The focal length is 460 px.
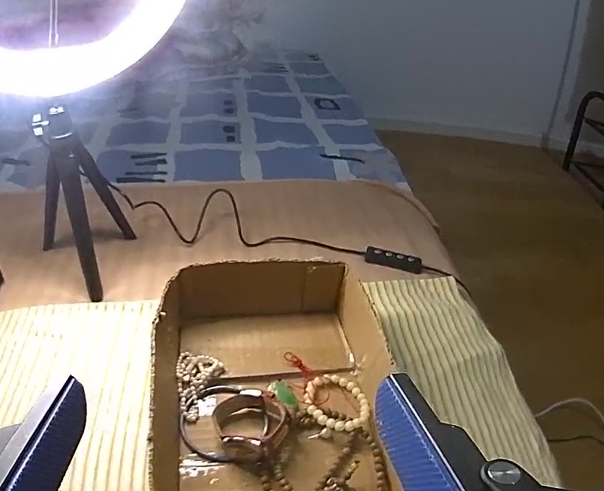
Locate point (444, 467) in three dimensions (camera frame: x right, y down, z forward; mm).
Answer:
(30, 44, 82)

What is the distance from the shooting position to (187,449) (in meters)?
0.323

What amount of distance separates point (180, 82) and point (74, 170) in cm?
79.9

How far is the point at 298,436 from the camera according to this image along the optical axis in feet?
1.123

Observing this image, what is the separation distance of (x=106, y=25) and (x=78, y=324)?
29.1 centimetres

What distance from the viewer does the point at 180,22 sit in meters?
1.039

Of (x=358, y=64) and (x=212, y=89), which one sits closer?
(x=212, y=89)

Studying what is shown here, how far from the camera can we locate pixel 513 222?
53.63 inches

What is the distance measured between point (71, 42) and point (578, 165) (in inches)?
77.22

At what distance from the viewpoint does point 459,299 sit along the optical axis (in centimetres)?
50.0

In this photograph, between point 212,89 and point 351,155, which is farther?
point 212,89

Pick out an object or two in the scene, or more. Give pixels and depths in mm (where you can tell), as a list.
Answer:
- pale bead bracelet [338,411]
- black tripod [76,216]: 436 mm
- shallow cardboard box [166,374]: 341 mm
- brown bangle [248,423]

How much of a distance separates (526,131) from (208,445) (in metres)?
2.044

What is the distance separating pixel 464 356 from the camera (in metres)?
0.428

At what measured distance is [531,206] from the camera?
1459mm

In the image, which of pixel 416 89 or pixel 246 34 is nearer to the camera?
pixel 246 34

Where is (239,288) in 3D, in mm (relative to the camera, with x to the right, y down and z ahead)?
(-58, 41, 431)

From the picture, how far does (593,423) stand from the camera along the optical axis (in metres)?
0.737
